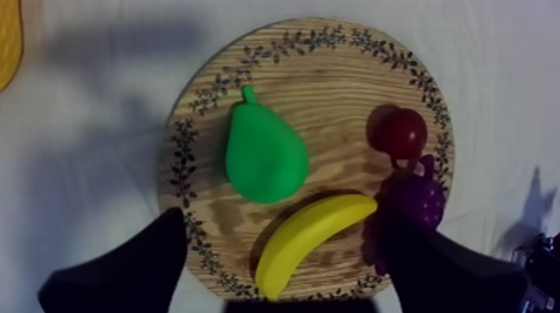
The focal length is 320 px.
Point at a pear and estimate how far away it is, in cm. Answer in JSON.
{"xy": [262, 154], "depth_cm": 26.3}
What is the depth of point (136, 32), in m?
0.265
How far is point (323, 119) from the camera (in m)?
0.317
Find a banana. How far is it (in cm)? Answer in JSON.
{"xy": [313, 242], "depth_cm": 30.4}
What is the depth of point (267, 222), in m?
0.329
